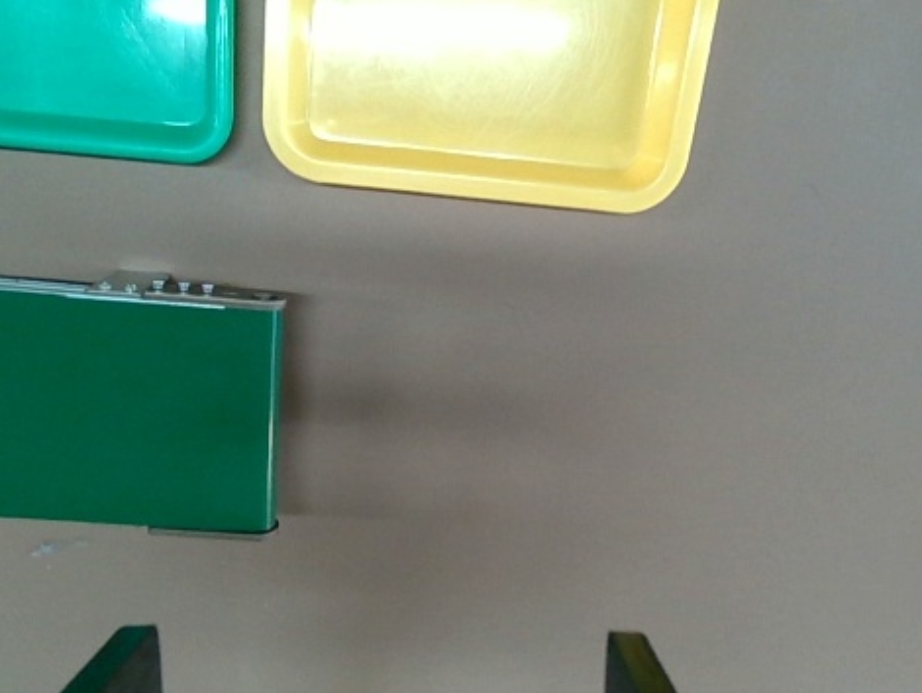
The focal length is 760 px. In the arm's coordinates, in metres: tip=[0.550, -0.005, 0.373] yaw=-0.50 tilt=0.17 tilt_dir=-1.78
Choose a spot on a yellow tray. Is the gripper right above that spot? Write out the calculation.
Yellow tray: pixel (467, 48)
Spot straight below the gripper: (391, 310)
Offset right in the image ≈ 0.053 m
Offset up in the image ≈ 0.168 m
Image right, in the arm's axes = (cos(yaw), sin(yaw)) = (cos(-0.50), sin(-0.50)) = (0.878, -0.479)
Image up, in the arm's axes = (-sin(yaw), cos(yaw)) = (0.479, 0.878)
Move = offset right × image right + offset up × image up = 0.053 × (0.878, -0.479) + 0.168 × (0.479, 0.878) = (0.127, 0.122) m
Goal = tip + move = (0.550, -0.005) + (0.127, 0.122) = (0.677, 0.117) m
Distance to move = √(0.127² + 0.122²) = 0.176 m
Lined up (within 0.02 m)? 0.176 ≥ 0.02, so no
